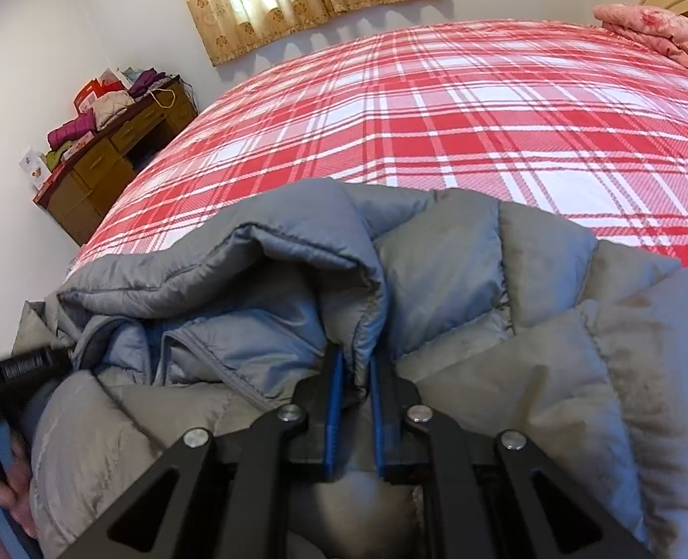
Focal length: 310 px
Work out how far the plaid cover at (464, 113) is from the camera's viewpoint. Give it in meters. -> ~0.221 m
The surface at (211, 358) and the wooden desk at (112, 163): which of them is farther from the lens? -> the wooden desk at (112, 163)
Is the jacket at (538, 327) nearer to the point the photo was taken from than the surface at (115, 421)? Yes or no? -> yes
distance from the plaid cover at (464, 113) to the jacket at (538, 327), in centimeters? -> ~21.9 cm
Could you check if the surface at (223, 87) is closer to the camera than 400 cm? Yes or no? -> yes
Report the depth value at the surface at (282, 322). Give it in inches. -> ~4.5 in
